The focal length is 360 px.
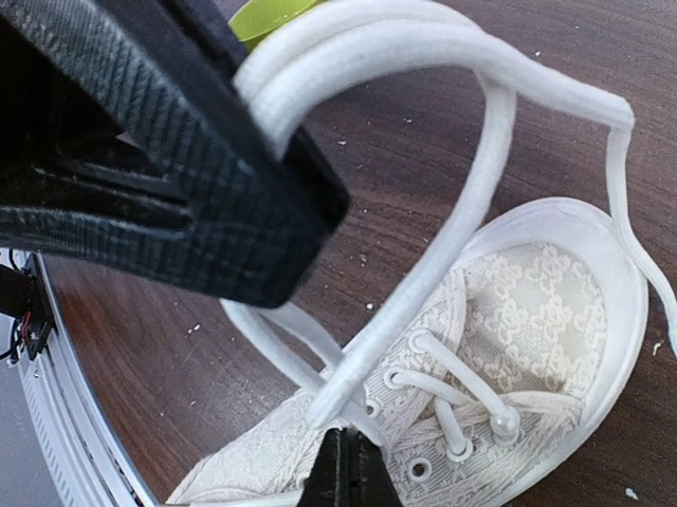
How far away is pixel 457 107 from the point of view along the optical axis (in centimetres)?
21.3

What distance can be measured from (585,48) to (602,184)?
0.123 meters

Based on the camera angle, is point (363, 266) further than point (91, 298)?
No

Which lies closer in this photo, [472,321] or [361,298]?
[472,321]

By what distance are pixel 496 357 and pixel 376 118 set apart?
179 mm

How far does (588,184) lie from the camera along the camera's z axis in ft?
0.528

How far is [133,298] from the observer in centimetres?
26.9

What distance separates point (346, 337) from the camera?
0.184 metres

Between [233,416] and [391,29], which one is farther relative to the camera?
[233,416]

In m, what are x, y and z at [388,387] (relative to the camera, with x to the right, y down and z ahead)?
(0.015, 0.045, 0.113)

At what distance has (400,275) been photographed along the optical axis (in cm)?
18.6

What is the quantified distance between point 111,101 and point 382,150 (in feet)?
0.671

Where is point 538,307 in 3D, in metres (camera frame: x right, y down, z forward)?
(0.070, 0.020, 0.115)

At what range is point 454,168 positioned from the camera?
198 mm

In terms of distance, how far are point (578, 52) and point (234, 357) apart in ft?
1.033

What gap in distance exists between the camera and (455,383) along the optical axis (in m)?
0.111

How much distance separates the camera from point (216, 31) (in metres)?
0.040
